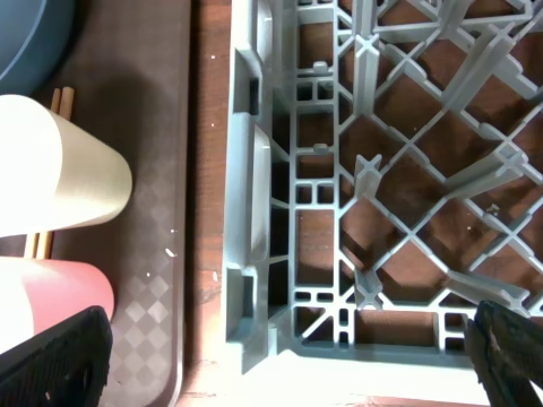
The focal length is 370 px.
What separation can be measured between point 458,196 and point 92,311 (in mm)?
188

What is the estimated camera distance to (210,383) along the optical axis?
25.0 centimetres

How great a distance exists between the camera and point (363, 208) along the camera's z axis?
23.9cm

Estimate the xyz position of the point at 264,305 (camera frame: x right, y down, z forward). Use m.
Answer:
(-0.003, 0.050, 0.179)

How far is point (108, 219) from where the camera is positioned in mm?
268

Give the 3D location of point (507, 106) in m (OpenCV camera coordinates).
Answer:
(0.147, -0.060, 0.223)

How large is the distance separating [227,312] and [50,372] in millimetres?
80

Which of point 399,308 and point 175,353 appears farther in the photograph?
point 175,353

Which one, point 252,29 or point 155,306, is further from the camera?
point 155,306

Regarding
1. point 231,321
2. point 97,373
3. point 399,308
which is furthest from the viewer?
point 399,308

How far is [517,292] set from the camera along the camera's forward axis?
0.135 m

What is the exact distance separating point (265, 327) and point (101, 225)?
162 millimetres

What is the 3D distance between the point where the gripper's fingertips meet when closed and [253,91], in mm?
122

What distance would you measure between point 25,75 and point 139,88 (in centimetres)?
7.6

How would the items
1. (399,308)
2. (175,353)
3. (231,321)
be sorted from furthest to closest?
1. (175,353)
2. (399,308)
3. (231,321)

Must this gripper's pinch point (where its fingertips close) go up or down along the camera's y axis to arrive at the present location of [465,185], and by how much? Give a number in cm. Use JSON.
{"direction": "up", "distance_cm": 4.3}

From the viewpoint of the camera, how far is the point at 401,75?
23.7cm

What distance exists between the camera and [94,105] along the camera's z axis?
28.7cm

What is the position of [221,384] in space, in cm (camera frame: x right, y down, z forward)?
(-3.4, 12.3, 24.8)

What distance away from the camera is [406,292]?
0.747 ft

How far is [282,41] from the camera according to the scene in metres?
0.210

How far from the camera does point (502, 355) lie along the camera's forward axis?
77 millimetres

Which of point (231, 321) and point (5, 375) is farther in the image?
point (231, 321)

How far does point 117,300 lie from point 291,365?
0.137m

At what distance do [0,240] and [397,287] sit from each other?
30.1 cm

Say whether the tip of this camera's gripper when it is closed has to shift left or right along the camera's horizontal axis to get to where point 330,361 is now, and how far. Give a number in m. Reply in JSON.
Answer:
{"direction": "right", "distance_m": 0.031}

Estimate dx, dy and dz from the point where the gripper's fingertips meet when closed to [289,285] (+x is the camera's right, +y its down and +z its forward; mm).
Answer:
(8, 16, 132)
